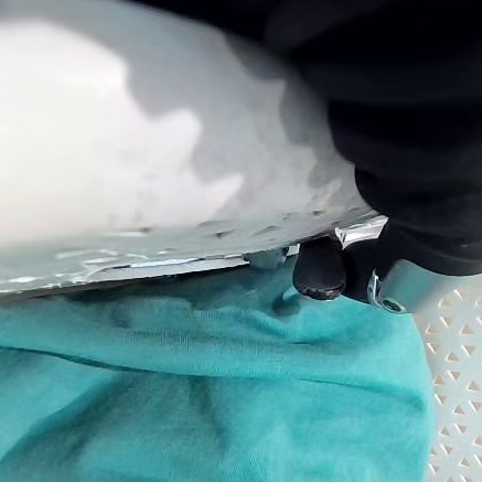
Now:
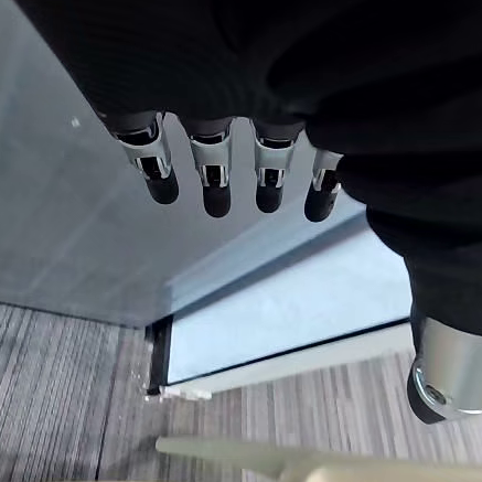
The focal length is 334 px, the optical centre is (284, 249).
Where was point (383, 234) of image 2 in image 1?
on the gripper
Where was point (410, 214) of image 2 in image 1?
on the gripper
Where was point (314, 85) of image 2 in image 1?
on the gripper
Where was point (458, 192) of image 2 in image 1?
on the gripper
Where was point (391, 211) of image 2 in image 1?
on the gripper
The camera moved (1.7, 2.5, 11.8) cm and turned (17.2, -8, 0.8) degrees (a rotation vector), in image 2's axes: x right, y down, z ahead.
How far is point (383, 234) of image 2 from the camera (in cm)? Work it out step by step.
Same point in image 1: it moves with the camera, so can't triangulate
Depth by eye ~ 9.0 cm
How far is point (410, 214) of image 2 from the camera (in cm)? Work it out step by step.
Same point in image 1: it moves with the camera, so can't triangulate
Depth by eye ~ 7.3 cm
